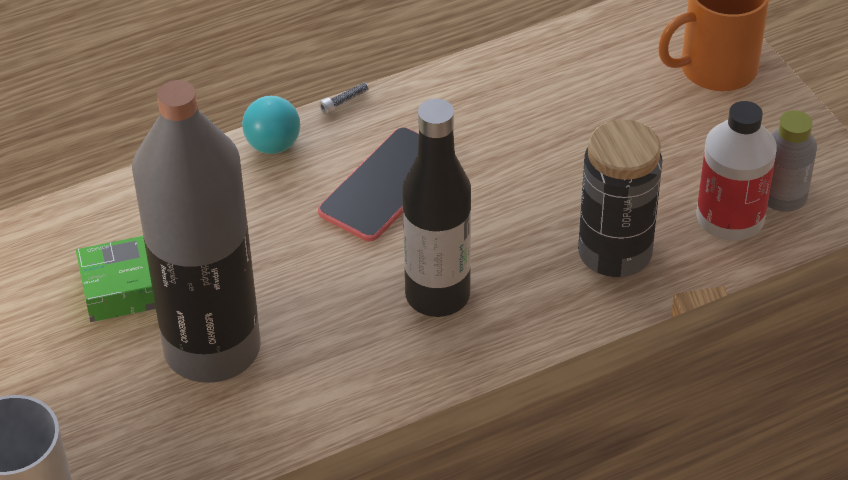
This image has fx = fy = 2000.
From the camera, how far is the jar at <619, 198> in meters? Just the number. 1.76
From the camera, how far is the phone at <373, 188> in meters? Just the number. 1.92
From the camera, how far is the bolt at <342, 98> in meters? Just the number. 2.00
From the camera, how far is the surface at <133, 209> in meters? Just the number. 1.91
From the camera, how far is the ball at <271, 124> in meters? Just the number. 1.92
